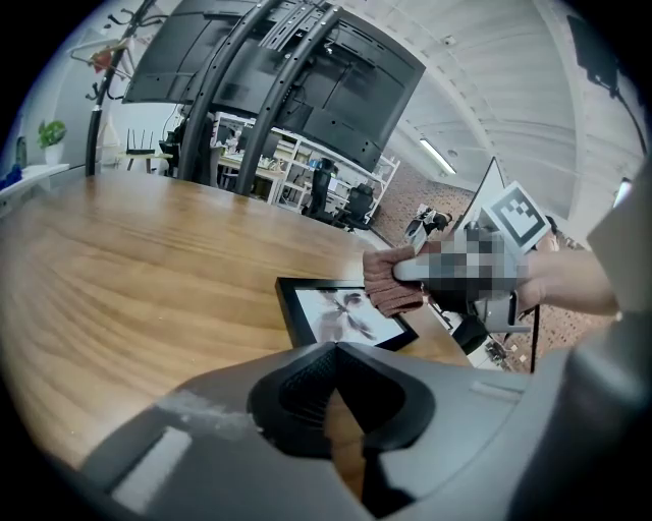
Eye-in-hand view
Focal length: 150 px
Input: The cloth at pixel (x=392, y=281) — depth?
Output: 19.5 cm
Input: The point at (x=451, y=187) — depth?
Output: 308.9 cm
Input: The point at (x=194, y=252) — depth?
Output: 14.5 cm
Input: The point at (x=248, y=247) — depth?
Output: 20.2 cm
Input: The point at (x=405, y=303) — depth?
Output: 18.3 cm
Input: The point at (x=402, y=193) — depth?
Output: 455.7 cm
